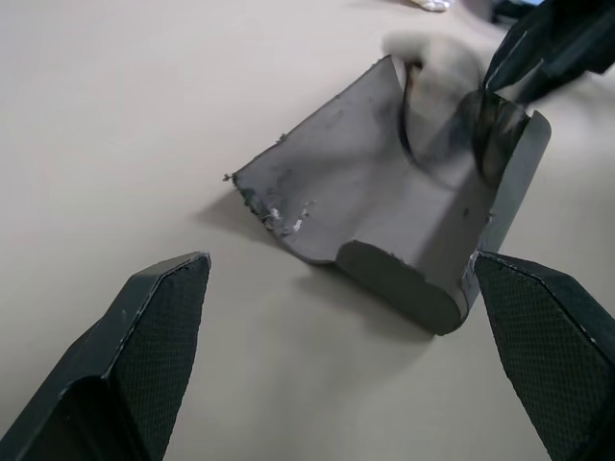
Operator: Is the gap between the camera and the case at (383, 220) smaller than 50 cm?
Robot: yes
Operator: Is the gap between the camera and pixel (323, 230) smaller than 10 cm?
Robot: no
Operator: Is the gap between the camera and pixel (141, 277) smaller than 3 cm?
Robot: no
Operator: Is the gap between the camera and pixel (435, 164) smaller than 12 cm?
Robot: no
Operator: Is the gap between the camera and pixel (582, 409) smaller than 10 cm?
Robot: yes
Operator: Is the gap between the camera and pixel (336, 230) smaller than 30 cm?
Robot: yes
